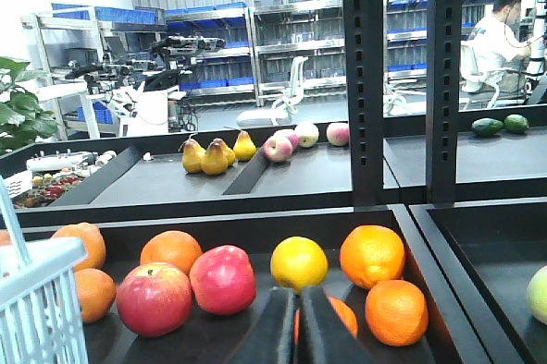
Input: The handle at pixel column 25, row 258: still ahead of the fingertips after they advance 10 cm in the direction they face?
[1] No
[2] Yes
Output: [2]
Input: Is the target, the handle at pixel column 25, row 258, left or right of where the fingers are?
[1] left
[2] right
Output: [1]
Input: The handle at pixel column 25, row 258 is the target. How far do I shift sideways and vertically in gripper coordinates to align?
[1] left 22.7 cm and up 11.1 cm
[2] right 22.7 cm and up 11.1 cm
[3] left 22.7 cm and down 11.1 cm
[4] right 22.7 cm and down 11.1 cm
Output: [3]
